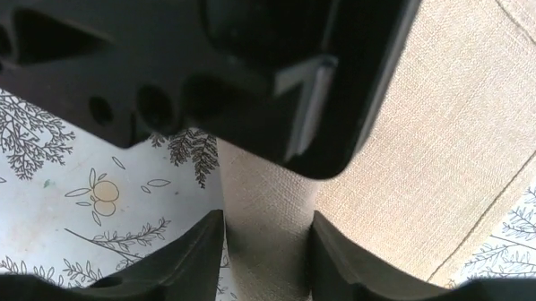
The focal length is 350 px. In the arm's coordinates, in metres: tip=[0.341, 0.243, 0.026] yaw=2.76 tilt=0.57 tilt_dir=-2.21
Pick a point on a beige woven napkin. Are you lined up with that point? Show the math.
Beige woven napkin: pixel (458, 142)
Where the gripper would land: (263, 216)
Error right in the picture ~ 0.095 m
Error up in the picture ~ 0.025 m
Picture right, in the arm's axes = (cos(yaw), sin(yaw)) = (cos(2.76), sin(2.76)) = (-0.928, 0.372)
Picture up, in the arm's axes = (-sin(yaw), cos(yaw)) = (-0.372, -0.928)
Move = error right * picture right + error up * picture up = 0.095 * (-0.928, 0.372) + 0.025 * (-0.372, -0.928) = (-0.097, 0.012) m
Target = tip + move = (0.341, 0.243) + (-0.097, 0.012) = (0.244, 0.255) m
Distance to move = sqrt((-0.097)**2 + 0.012**2) = 0.098 m
Lined up (within 0.02 m)? 0.098 >= 0.02, so no
